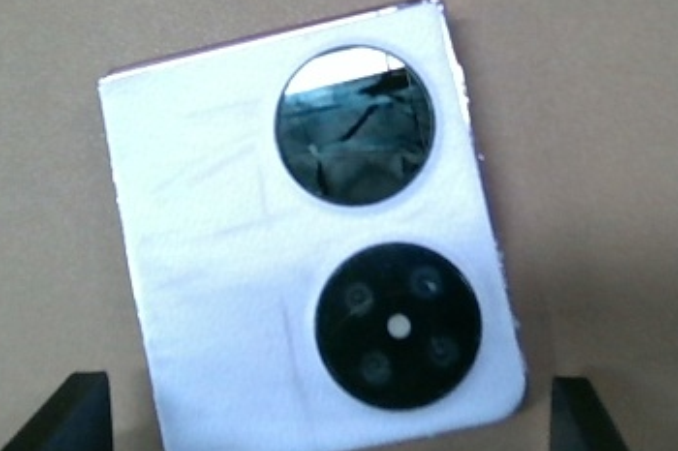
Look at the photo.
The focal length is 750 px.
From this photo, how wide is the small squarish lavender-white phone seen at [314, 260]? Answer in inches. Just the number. 2.8
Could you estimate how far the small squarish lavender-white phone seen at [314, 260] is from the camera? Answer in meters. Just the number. 0.147
